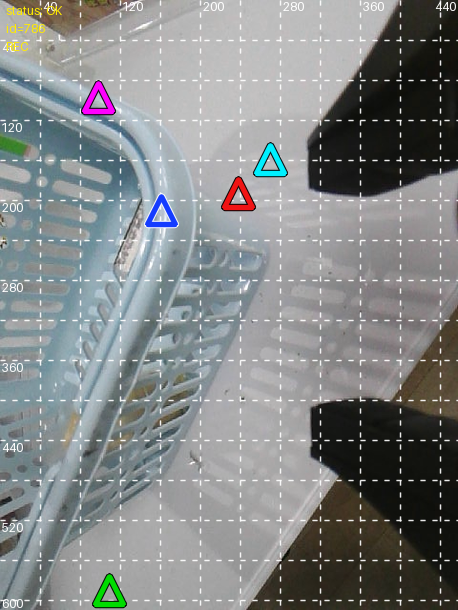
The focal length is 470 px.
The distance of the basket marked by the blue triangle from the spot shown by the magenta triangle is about 68mm.
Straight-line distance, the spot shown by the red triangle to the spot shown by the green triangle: 403mm.
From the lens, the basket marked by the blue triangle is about 202mm away.
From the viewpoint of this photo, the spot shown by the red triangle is 394mm away.
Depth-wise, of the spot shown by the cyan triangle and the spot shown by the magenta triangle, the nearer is the spot shown by the magenta triangle.
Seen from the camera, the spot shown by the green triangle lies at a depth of 469mm.
